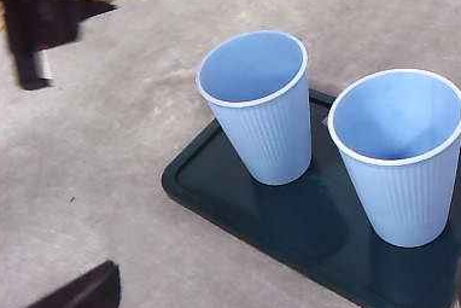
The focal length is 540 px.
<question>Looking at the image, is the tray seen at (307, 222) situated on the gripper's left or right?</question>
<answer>Right.</answer>
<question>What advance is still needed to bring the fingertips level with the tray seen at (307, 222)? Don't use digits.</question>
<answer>Twenty-seven centimetres.</answer>
